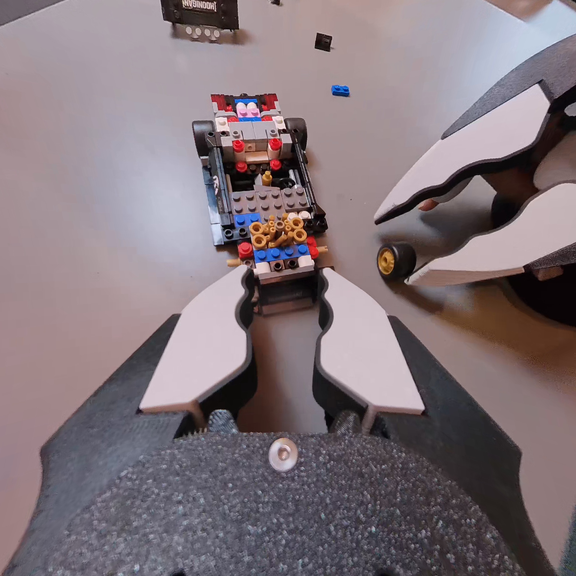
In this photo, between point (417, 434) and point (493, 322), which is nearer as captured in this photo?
point (417, 434)

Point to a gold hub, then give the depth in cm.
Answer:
(386,262), 16.3 cm

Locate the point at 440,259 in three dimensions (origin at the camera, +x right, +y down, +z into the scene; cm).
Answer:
(8.7, -1.6, 13.7)

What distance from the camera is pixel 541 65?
0.114 metres

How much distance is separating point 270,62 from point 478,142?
0.206 m

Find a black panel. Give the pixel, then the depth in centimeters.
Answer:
(199, 15), 21.3 centimeters

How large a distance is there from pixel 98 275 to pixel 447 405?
17.9 centimetres

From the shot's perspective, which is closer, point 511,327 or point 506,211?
point 511,327

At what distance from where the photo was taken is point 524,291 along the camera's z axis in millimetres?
177

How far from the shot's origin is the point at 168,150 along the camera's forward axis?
0.180 meters

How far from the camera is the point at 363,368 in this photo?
72mm

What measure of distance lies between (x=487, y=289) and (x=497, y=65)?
29.5 cm

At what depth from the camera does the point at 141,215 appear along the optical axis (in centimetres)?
16.1

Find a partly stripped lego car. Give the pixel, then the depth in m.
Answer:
(264, 199), 0.151 m

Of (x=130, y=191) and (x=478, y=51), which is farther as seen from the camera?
(x=478, y=51)

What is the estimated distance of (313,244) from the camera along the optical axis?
0.152 meters

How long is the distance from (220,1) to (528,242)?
303mm

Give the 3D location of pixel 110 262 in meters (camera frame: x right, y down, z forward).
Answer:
(-0.109, -0.015, 0.148)

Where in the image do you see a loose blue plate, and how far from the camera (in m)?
(340, 90), 0.223 m

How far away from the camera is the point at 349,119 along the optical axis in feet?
0.716

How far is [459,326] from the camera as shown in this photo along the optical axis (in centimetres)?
16.6
